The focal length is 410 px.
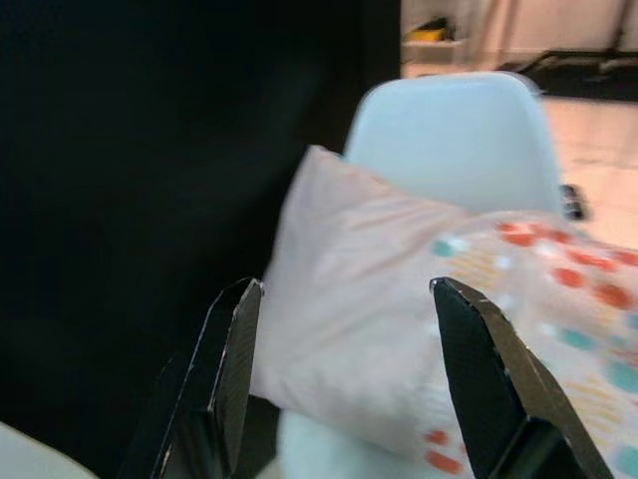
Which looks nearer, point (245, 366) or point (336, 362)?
point (245, 366)

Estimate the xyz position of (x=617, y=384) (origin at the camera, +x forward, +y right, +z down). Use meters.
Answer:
(0.372, 0.271, 0.135)

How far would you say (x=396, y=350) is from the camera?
17.89 inches

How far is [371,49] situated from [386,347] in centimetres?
56.2

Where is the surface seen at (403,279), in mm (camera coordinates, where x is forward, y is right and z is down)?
(477, 94, 50)

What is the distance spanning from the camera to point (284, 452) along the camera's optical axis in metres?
0.501

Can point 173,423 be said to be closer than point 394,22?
Yes

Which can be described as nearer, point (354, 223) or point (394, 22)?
point (354, 223)

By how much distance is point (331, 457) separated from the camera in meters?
0.490

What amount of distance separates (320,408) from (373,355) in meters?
0.097

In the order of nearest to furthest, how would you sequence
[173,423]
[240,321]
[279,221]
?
[173,423] < [240,321] < [279,221]

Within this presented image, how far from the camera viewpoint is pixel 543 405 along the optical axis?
2.65 inches

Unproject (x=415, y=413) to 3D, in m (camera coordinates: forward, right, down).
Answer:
(0.436, 0.099, 0.189)

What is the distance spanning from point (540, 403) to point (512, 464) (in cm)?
1.3

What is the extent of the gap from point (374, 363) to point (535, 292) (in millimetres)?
191

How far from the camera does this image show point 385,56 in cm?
79.7

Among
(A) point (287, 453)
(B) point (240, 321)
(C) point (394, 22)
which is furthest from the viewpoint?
(C) point (394, 22)

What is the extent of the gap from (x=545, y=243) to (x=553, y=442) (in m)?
0.474

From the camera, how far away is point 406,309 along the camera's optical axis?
1.524ft

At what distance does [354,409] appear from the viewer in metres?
0.465

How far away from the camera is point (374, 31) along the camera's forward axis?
756mm

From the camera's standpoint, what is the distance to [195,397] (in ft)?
0.224

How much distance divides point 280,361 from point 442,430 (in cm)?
20.2
